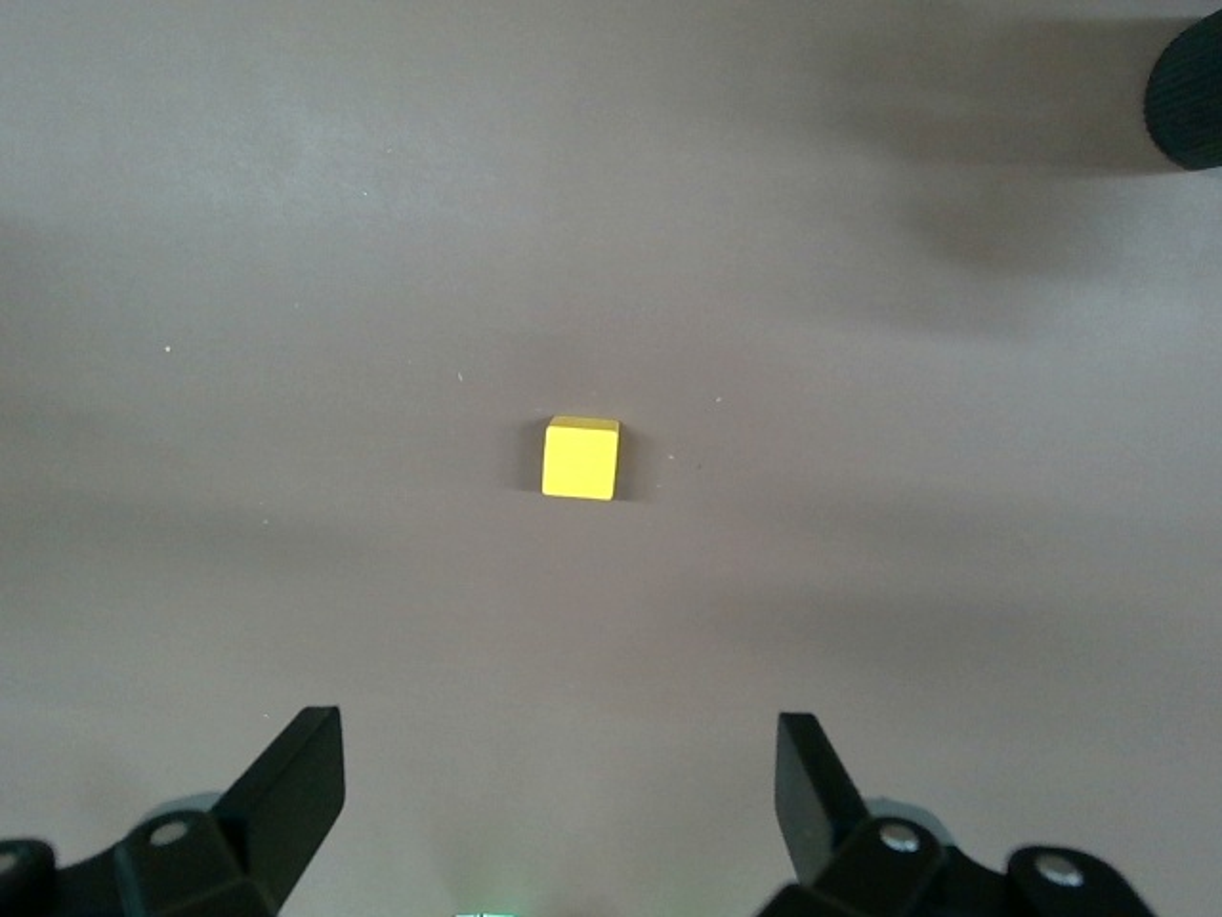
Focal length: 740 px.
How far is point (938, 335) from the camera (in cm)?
53.6
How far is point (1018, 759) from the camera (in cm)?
61.0
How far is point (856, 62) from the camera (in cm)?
49.7
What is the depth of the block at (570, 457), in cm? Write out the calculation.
True size ≈ 5.3 cm
Edge pixels: (543, 455), (619, 461)
Apparent size = √((619 - 543)² + (461 - 455)²) = 76 px
Distance = focal length · true size / apparent size = 740 · 5.3 / 76 = 51.6 cm
